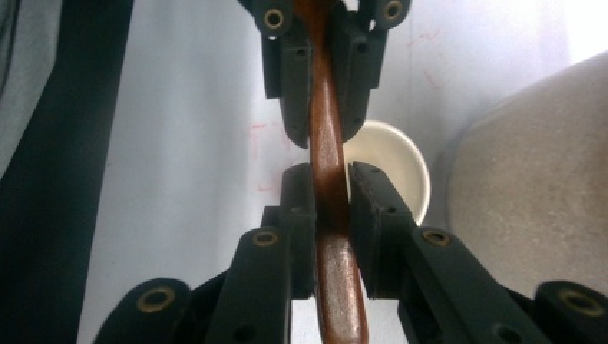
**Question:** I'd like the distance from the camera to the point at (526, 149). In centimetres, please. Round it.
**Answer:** 16 cm

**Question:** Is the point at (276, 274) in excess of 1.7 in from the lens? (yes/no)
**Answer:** yes

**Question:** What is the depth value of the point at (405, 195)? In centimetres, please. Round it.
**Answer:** 16 cm

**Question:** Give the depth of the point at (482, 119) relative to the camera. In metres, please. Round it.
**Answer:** 0.22 m

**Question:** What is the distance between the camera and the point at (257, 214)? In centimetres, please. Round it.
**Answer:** 20 cm

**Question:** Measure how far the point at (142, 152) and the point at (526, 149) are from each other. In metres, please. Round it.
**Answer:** 0.22 m

